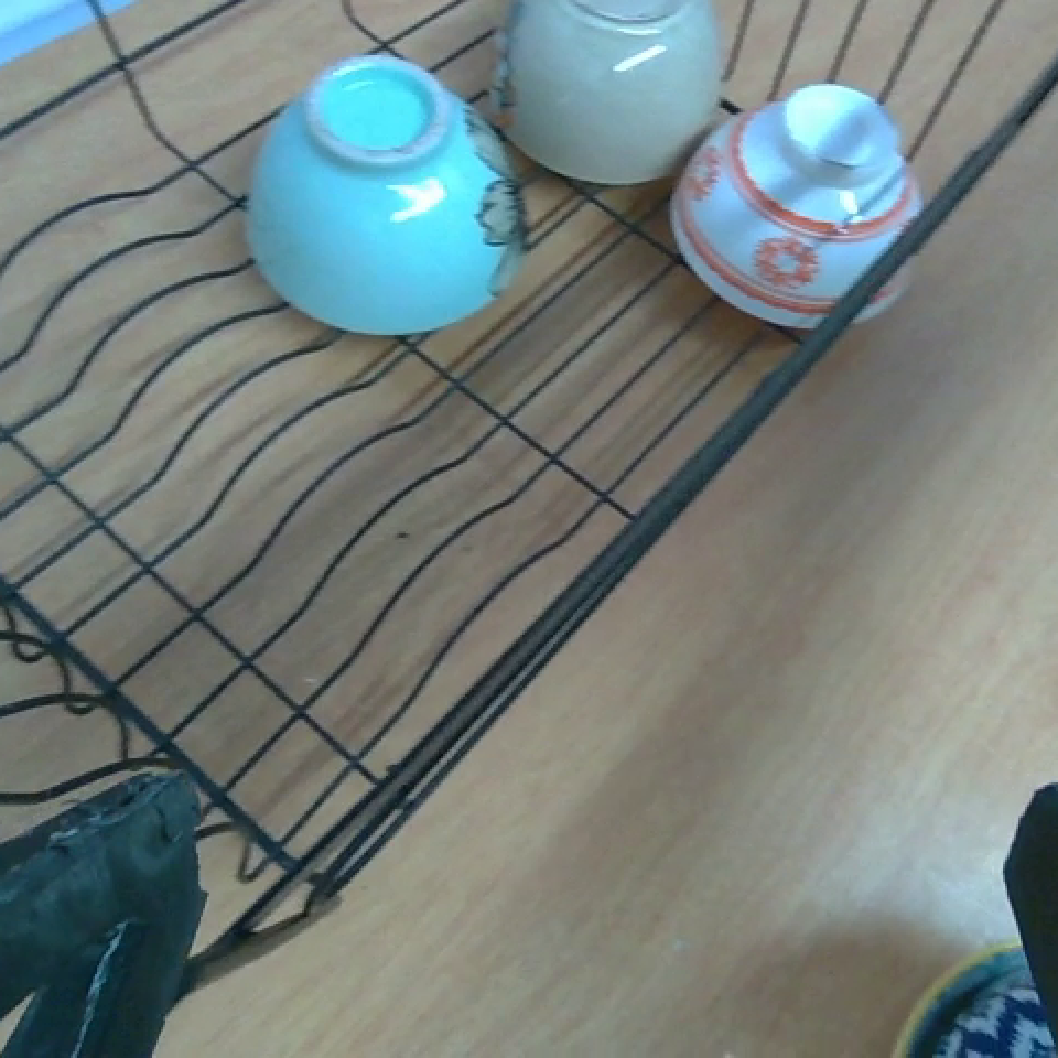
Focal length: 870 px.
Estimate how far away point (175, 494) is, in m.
0.337
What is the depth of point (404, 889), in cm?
29.5
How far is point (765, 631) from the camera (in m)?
0.350
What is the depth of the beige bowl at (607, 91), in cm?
39.4
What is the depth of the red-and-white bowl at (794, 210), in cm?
34.6
